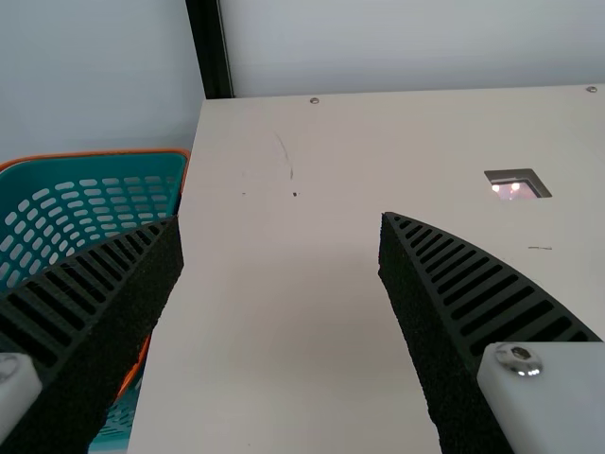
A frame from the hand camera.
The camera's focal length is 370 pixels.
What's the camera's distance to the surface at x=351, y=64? Estimated at 588 millimeters.
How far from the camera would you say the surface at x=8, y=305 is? It's roughly 81 millimeters from the lens.
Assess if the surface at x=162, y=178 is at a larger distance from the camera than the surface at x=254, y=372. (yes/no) yes
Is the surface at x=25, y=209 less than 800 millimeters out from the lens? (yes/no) yes
